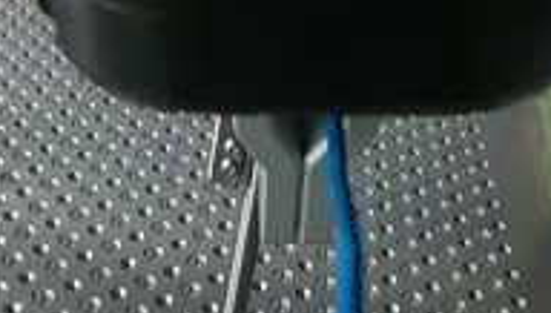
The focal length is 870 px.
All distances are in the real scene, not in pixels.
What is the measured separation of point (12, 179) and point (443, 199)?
0.226 metres

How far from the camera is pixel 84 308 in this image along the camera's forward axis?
14.34 inches

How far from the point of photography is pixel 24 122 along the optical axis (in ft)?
1.554

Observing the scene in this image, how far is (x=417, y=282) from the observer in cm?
40.9

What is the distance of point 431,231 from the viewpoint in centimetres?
44.7

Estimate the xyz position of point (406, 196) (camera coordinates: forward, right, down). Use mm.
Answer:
(472, 70, 22)

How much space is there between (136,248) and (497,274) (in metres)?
0.174

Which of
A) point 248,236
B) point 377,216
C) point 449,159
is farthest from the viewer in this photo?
point 449,159

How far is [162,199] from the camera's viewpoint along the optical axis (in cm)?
43.3

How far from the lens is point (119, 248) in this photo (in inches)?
15.65

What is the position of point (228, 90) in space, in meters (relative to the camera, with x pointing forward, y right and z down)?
(0.088, -0.005, -0.007)

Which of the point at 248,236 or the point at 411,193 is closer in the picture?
the point at 248,236

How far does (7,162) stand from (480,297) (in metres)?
0.242

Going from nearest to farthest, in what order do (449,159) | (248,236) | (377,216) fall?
(248,236) → (377,216) → (449,159)

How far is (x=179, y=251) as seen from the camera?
0.401 meters

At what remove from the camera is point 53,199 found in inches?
16.46

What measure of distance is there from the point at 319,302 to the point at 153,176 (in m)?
0.117

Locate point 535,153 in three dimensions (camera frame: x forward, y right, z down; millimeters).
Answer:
(532, 155, -2)

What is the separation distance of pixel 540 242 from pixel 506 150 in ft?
0.290

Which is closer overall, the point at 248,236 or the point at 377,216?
the point at 248,236

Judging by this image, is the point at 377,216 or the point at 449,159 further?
the point at 449,159

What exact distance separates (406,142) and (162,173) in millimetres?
153

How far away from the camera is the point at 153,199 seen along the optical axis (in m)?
0.431
